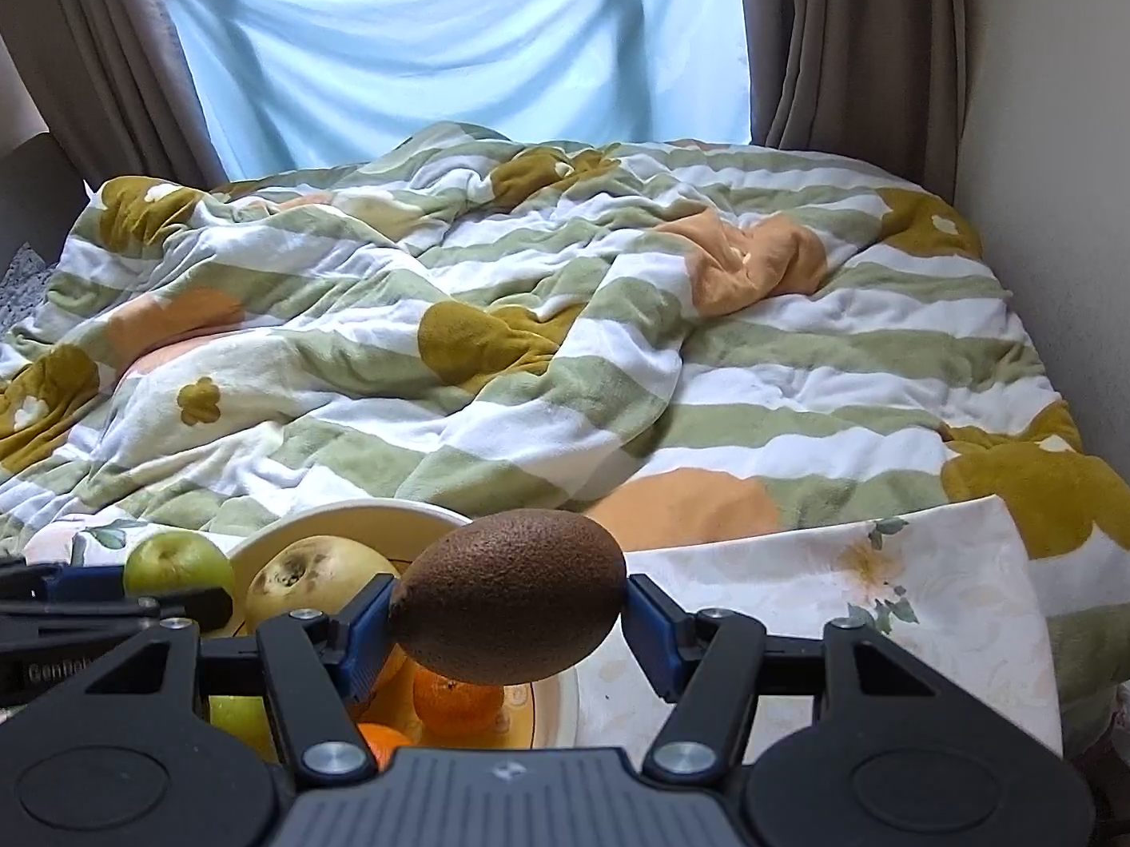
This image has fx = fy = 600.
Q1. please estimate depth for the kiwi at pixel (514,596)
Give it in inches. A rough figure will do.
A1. 4 inches

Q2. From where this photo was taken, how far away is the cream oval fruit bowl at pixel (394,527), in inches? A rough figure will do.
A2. 10 inches

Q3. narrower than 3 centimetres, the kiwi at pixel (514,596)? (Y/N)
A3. N

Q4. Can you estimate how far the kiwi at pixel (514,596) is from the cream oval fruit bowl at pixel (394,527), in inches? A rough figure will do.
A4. 6 inches

